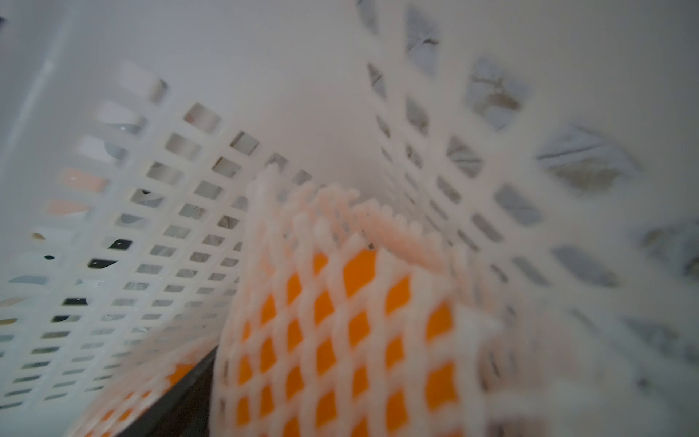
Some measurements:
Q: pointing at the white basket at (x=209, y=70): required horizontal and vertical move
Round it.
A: left by 0.03 m and up by 0.09 m
